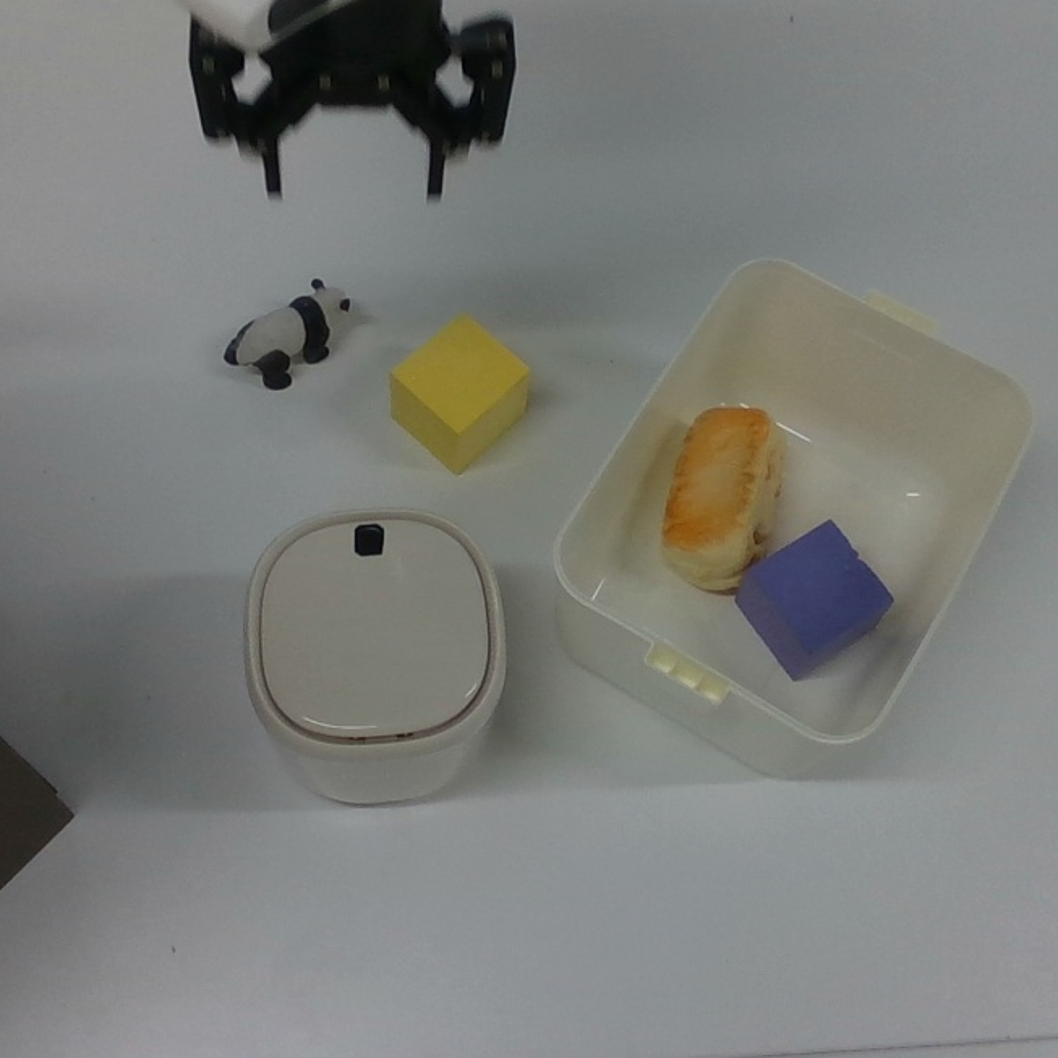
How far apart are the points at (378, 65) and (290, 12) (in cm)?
7.8
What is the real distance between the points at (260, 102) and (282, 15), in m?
0.16
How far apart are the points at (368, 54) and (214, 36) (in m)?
0.08
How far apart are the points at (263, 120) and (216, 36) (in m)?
0.05
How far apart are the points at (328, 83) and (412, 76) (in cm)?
3.8
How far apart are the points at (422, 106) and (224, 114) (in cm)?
9.0
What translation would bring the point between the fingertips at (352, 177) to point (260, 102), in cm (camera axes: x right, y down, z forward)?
-3.9, -2.5, -4.6
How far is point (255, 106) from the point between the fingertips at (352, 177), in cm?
6.7
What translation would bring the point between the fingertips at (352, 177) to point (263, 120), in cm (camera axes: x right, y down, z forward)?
-3.6, -1.4, -5.9
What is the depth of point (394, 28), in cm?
58.2
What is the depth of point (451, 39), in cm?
63.2
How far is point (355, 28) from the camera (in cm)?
57.6
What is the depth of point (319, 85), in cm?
63.0
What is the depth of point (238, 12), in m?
0.51
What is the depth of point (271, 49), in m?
0.62
